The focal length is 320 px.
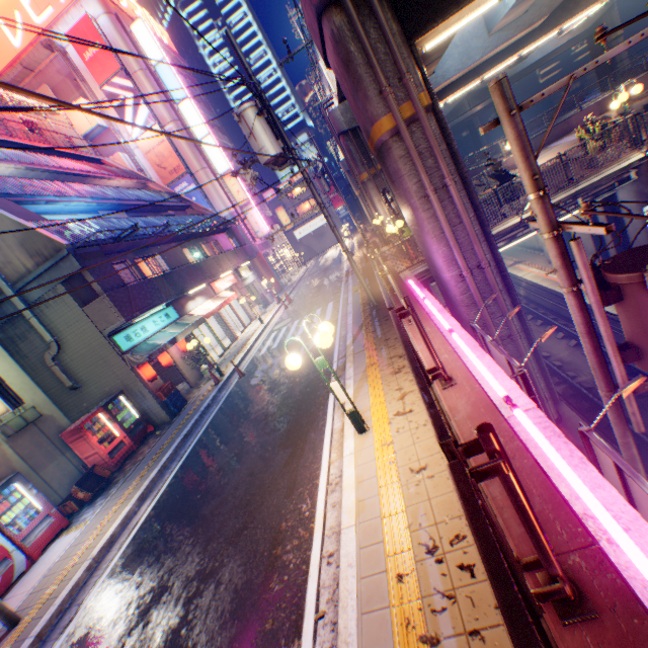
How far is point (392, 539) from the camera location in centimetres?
387

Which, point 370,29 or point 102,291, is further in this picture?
point 102,291

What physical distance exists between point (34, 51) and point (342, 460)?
3952 centimetres

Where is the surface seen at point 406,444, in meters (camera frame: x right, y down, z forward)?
(1.30, 1.91, 5.12)

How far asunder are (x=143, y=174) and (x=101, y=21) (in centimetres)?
1223

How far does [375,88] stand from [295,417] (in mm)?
8686

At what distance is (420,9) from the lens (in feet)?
27.6

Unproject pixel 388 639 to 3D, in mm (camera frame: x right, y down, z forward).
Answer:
(603, 2958, 3039)

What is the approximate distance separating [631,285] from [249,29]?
93185 millimetres

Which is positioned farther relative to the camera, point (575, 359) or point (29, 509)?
point (575, 359)

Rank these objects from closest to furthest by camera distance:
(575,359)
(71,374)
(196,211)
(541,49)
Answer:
(71,374) → (575,359) → (196,211) → (541,49)

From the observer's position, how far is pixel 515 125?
3760mm

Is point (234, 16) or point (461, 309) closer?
point (461, 309)

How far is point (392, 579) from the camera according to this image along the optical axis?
137 inches

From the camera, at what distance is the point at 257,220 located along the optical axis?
1294 inches

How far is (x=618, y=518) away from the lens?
2729mm

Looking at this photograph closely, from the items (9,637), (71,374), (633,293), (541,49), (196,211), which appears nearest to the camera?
(633,293)

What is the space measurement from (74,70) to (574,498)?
132ft

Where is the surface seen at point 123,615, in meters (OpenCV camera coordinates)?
(-3.36, 4.86, 5.41)

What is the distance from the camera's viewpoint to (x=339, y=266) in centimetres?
2894

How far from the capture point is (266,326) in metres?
21.5

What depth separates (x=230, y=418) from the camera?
1064 cm

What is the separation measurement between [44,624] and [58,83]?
3965 centimetres
